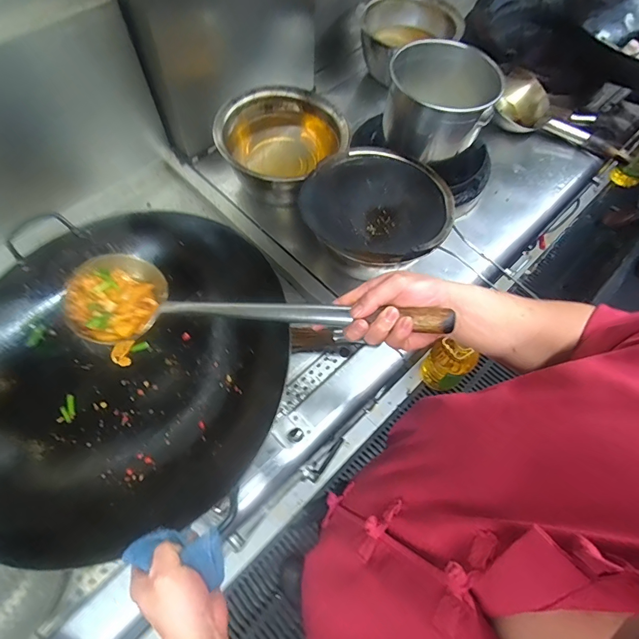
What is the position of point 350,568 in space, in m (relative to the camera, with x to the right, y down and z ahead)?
(0.026, 0.210, 0.340)

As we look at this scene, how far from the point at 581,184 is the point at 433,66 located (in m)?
0.517

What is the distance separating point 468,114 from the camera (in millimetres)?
795

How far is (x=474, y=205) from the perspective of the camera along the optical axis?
990mm

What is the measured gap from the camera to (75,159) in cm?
99.6

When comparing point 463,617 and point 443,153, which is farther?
point 443,153

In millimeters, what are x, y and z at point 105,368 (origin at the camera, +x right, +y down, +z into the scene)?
(-389, 88, 733)

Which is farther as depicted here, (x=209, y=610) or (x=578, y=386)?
(x=209, y=610)

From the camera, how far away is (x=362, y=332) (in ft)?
1.397

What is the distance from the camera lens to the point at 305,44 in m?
1.061

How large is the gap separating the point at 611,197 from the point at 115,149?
2.443m

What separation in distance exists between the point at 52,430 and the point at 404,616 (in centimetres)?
63.7

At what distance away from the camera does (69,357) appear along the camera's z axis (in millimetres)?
733

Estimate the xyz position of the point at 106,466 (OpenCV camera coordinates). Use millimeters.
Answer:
(-334, 231, 632)

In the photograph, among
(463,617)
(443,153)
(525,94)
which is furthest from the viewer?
(525,94)

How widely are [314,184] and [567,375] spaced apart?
2.044 ft

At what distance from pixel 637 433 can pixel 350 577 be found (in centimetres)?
24.1

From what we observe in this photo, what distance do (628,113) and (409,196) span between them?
0.903 meters

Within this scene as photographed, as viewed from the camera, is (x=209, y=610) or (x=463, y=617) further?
(x=209, y=610)

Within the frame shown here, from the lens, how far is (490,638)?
0.654 feet

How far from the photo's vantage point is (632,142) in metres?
1.520

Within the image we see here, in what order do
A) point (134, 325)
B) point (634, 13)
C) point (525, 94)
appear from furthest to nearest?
point (634, 13) → point (525, 94) → point (134, 325)

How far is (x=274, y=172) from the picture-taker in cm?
102.1
